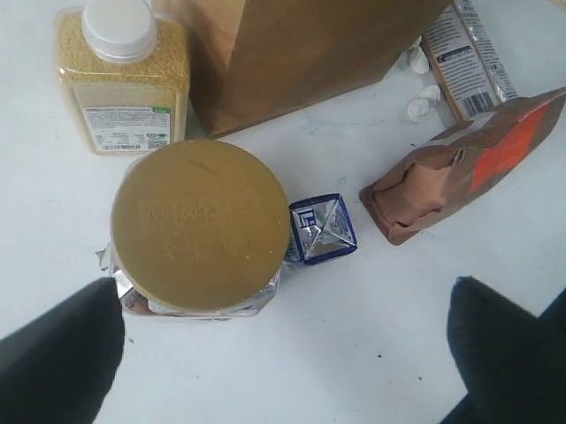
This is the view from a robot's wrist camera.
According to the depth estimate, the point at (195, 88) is 14.6 inches from the camera.
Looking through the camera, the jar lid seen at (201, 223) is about 8.8 inches away.
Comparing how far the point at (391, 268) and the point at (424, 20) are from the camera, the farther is the point at (391, 268).
